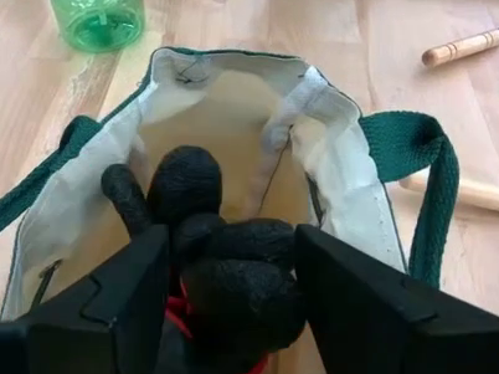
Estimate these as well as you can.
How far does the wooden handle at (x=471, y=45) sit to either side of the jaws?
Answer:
Roughly 25 centimeters right.
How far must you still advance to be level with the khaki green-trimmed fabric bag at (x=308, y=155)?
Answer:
Estimated 7 centimeters.
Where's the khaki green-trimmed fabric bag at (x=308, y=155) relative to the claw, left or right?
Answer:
The answer is right.
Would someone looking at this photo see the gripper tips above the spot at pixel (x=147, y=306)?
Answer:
Yes.
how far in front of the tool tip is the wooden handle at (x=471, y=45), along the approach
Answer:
The wooden handle at (x=471, y=45): 29 centimeters.
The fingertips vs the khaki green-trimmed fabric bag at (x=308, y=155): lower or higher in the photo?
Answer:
In the photo, the fingertips appear lower than the khaki green-trimmed fabric bag at (x=308, y=155).
